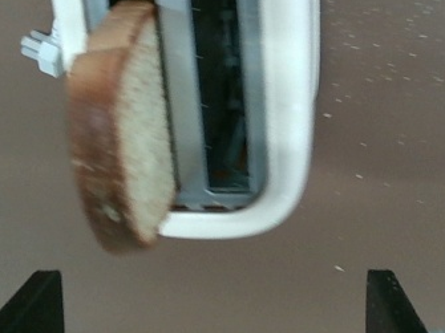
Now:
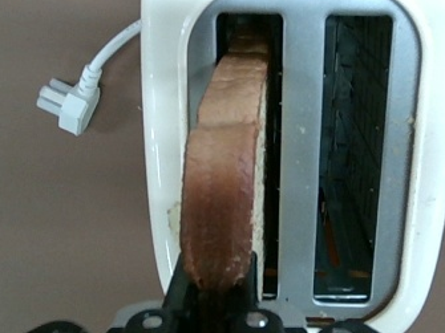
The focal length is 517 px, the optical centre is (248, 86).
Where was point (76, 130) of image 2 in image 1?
[53, 72]
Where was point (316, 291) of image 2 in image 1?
[211, 184]
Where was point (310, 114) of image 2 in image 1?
[184, 40]
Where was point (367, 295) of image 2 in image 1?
[249, 187]
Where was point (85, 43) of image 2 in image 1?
out of view
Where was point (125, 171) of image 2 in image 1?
hidden
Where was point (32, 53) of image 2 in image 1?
[15, 10]
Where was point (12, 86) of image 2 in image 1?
[2, 39]
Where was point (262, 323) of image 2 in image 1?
on the gripper
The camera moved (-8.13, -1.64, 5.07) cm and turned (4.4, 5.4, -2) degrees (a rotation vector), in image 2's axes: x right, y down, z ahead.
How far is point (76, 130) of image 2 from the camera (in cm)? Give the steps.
Same point in image 1: (53, 72)
Lens distortion: small
Without the rotation = (53, 72) rotated by (-4.4, -5.4, 2) degrees = (-5, 104)
Shift in x = -5 − 76 = -81 px
Pixels from centre = -5 − 248 = -253 px
Depth = (focal length × move right − pixels from centre × move ahead) / shift = (517 × (-8.13) − (-253) × 5.07) / (-81) = (-4203.21 − (-1282.71)) / (-81) = -2920.5 / (-81) = 36.1 cm
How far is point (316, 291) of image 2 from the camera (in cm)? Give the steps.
Same point in image 1: (211, 184)
Lens distortion: small
Without the rotation = (211, 184) rotated by (-4.4, -5.4, 2) degrees = (156, 225)
Shift in x = 156 − 316 = -160 px
Pixels from centre = 156 − 248 = -92 px
Depth = (focal length × move right − pixels from centre × move ahead) / shift = (517 × (-8.13) − (-92) × 5.07) / (-160) = (-4203.21 − (-466.44)) / (-160) = -3736.77 / (-160) = 23.4 cm
